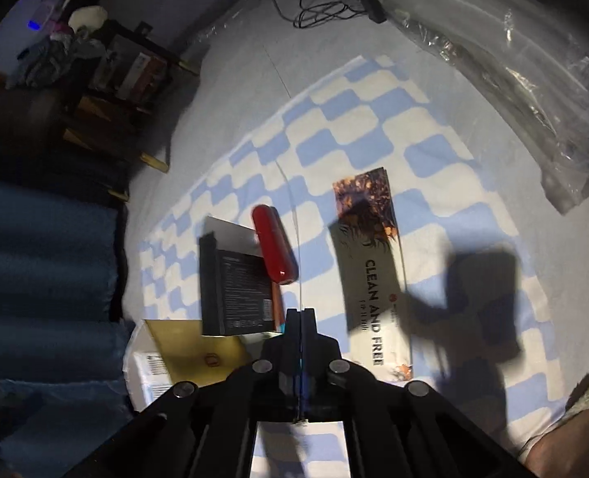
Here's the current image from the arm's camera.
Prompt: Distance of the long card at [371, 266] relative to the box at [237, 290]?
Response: 16.4 centimeters

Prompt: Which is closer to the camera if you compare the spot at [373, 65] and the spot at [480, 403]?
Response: The spot at [480, 403]

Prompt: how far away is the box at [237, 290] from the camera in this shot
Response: 30.0 centimeters

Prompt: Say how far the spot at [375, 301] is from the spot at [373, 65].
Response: 37.8 centimeters

